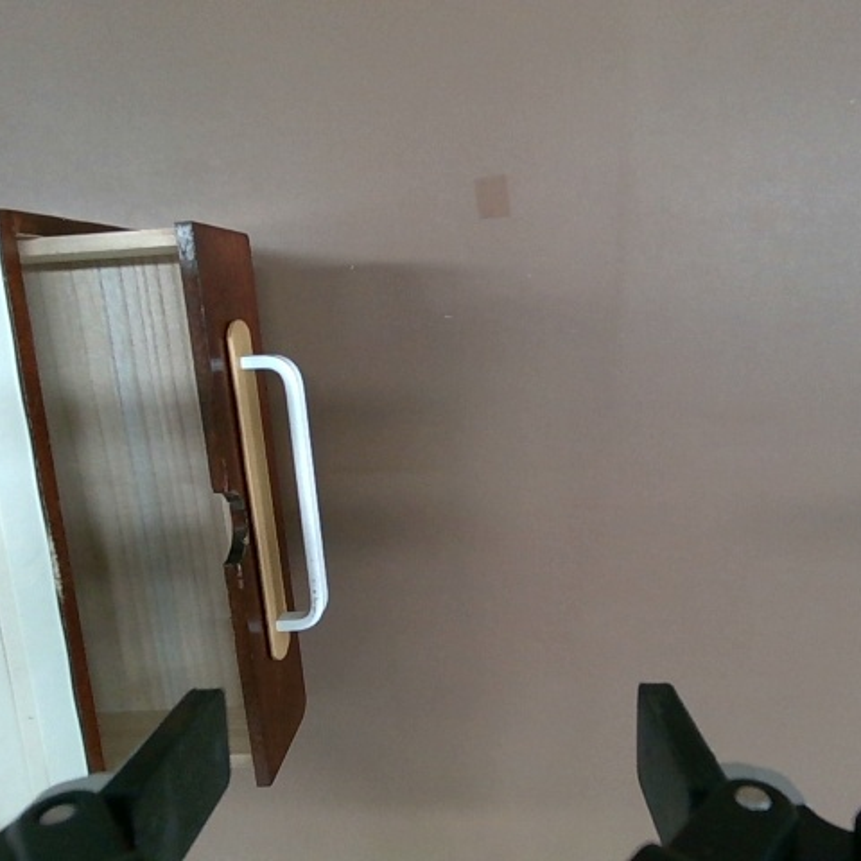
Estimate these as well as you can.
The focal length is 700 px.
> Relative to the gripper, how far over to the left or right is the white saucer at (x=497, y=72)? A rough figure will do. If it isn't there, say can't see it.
can't see it
> Do you have the handle in sight?
Yes
